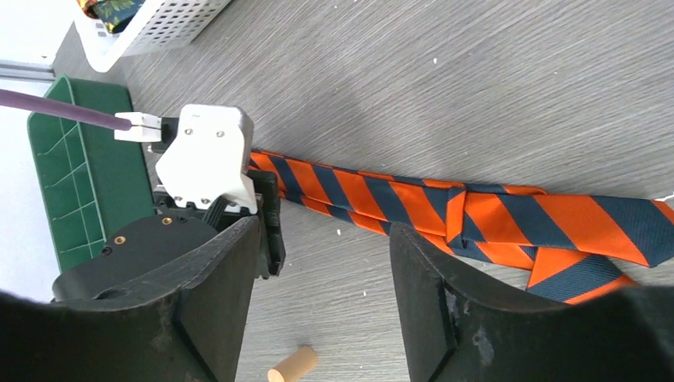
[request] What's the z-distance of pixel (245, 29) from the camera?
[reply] around 0.393 m
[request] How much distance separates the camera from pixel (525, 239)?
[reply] around 0.236 m
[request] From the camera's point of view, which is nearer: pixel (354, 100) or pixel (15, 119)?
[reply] pixel (354, 100)
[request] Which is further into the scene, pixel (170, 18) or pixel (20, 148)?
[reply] pixel (20, 148)
